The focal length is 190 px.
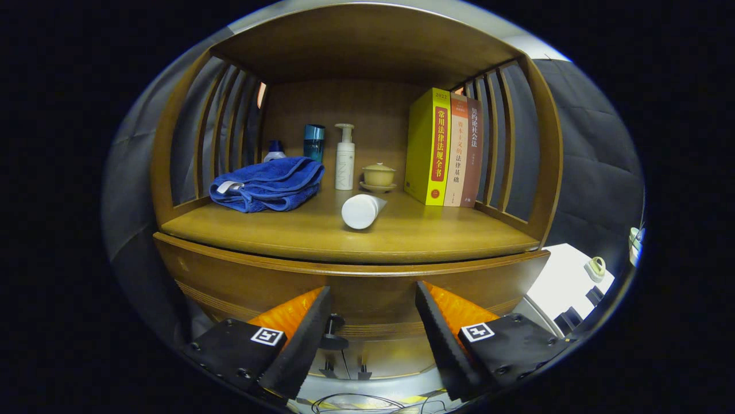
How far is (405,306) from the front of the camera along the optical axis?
147 mm

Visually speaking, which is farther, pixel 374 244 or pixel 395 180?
pixel 395 180

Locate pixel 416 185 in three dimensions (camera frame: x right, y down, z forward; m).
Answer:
(0.093, -0.072, 0.396)

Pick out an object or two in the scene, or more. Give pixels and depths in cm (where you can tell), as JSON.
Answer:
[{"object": "small lidded cup", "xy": [379, 175], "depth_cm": 40.7}, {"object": "folded blue towel", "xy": [267, 185], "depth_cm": 23.7}, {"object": "teal bottle", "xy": [314, 141], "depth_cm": 39.3}, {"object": "white tube", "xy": [362, 210], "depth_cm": 19.3}, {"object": "white pump bottle", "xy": [344, 156], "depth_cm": 42.1}, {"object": "small dark knob", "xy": [333, 323]}]

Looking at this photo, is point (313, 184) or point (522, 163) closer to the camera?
point (313, 184)

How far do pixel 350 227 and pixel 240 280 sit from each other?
13.6 cm

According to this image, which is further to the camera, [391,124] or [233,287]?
[391,124]

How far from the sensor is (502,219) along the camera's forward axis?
27.0cm

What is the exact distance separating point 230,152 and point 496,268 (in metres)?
0.489

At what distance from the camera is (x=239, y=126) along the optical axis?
29.5 centimetres

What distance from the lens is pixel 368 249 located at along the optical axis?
6.45 inches

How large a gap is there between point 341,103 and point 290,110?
14.1 centimetres

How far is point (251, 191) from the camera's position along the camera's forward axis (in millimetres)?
224

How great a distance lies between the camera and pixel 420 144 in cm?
36.2

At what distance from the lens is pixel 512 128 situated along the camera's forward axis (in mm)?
224

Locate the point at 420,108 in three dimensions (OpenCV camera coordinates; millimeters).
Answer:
(103, -265, 339)

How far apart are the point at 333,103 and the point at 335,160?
179mm

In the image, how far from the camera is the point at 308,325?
8.4 cm
